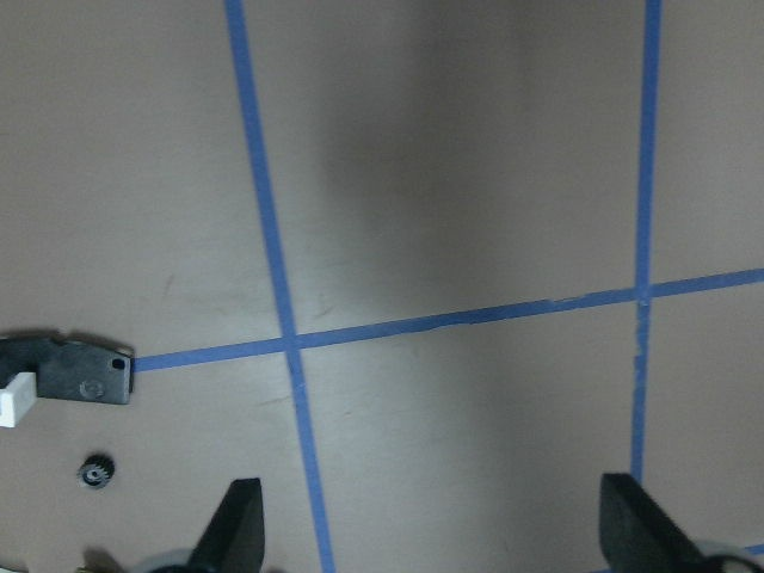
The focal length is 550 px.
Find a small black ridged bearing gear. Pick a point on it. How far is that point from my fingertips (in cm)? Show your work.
Where the fingertips would meet: pixel (428, 486), depth ≈ 16.0 cm
Small black ridged bearing gear: pixel (97, 472), depth ≈ 37.9 cm
Forward = object depth - fingertip depth = 37.9 - 16.0 = 21.9 cm
Right of the fingertips ≈ -21.1 cm
Down from the fingertips ≈ 7.0 cm
Total distance = √(forward² + right² + down²) = √(21.9² + (-21.1)² + 7.0²) = 31.2 cm
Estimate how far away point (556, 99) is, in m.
0.333
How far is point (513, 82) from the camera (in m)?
0.328
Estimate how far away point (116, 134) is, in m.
0.319
